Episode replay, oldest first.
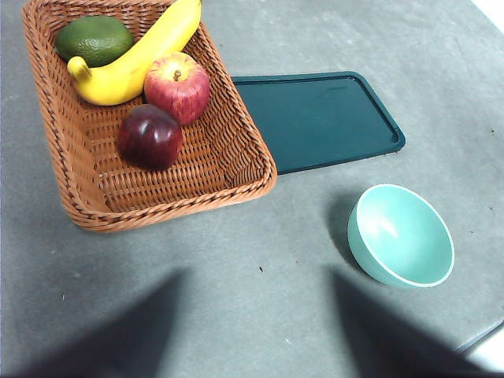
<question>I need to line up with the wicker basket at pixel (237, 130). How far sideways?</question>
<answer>My estimate is 0.9 in to the left.</answer>
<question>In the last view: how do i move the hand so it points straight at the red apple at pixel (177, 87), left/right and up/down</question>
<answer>3.3 in to the left and 1.6 in up, roughly.</answer>
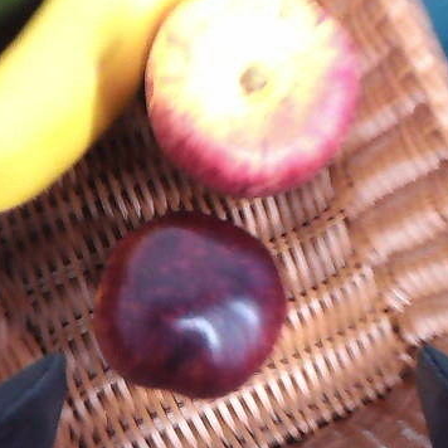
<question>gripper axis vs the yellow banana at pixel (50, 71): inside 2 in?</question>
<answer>No</answer>
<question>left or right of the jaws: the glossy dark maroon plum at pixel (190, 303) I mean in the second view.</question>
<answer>Left, no doubt.</answer>
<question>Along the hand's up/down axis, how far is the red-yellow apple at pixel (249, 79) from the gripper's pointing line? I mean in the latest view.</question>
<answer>Jog 2.1 in up.</answer>
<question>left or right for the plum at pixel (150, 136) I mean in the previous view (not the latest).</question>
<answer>It's left for the plum at pixel (150, 136).</answer>
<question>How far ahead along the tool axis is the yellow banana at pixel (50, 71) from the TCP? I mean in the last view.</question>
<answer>That'd be 3.2 in.</answer>
